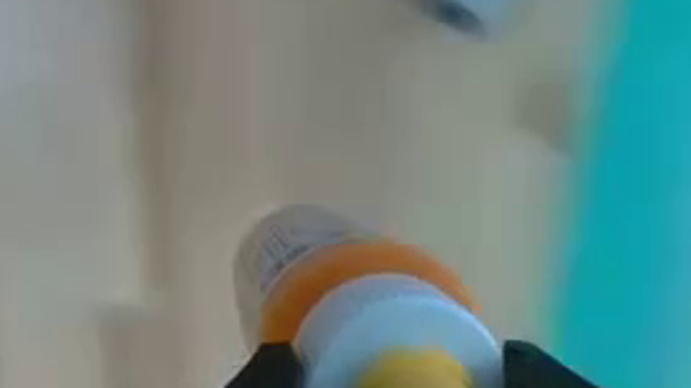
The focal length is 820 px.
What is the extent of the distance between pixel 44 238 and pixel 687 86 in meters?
0.215

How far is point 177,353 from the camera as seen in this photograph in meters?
0.252

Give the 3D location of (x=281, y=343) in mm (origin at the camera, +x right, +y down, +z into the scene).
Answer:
(-9, 20, 107)

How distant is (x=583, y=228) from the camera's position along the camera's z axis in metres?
0.282

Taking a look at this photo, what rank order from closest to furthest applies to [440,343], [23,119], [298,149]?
[440,343] < [23,119] < [298,149]

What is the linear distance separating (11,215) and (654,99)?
0.209 metres

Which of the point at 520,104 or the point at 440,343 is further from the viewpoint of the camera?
the point at 520,104

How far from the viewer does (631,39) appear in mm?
275

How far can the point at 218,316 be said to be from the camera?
0.254 m

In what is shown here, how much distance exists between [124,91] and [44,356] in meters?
0.082

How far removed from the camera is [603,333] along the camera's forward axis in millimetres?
292

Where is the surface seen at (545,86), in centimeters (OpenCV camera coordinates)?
(6.5, -3.4, 27.0)

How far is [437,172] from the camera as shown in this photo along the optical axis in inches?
10.42

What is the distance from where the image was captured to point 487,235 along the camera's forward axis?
27.3 cm

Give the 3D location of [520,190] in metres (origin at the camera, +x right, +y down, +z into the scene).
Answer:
(0.058, -0.001, 0.274)

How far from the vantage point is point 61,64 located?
22.9 centimetres

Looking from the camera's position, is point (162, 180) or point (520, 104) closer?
point (162, 180)

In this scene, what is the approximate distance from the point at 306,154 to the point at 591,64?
0.326ft

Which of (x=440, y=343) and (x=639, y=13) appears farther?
(x=639, y=13)

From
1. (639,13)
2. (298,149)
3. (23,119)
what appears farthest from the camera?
(639,13)

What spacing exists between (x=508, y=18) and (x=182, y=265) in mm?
127

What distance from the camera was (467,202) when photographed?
10.60 inches

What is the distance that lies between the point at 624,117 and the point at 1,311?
208 millimetres
